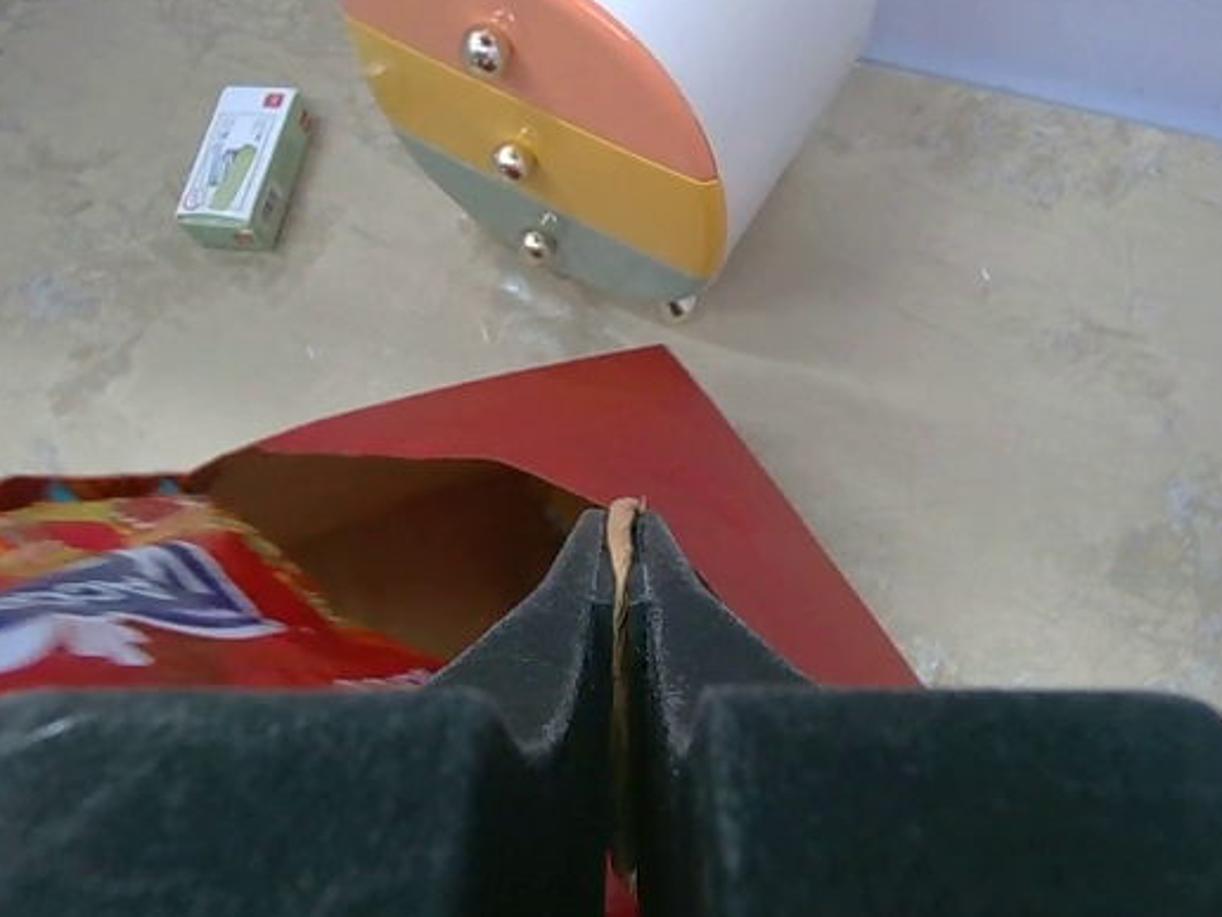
Prompt: The camera defines the axes x right, y down, z forward. What's the position of the thin twisted paper handle relative to it in centimetres?
Response: (-0.2, 1.5, 12.9)

